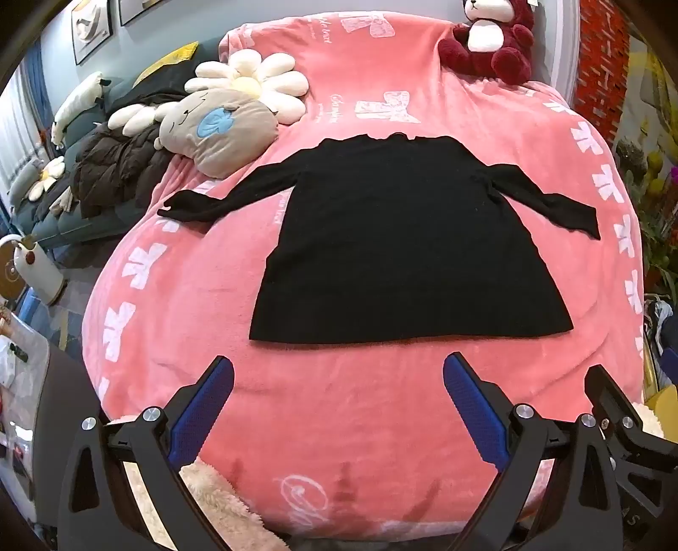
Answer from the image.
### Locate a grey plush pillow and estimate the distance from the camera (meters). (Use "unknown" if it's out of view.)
(220, 131), 0.557 m

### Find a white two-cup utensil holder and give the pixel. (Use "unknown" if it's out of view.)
unknown

